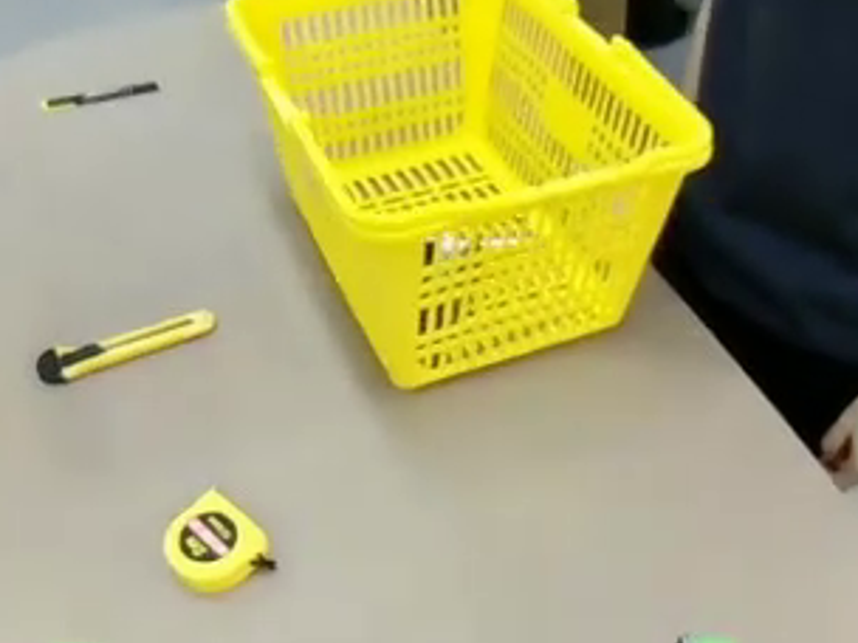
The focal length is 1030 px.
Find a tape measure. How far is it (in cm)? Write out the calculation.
Pixel: (215, 545)
Edges: (185, 583), (249, 519)
Size in pixels = √((249 - 185)² + (583 - 519)²) = 91 px
Actual size ≈ 5.8 cm
Depth = focal length · actual size / size in pixels = 1030 · 5.8 / 91 = 65.6 cm
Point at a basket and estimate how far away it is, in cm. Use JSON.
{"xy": [484, 159], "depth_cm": 93.6}
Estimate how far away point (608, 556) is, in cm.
64.3
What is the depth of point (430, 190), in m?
0.91
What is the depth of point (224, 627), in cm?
61.9
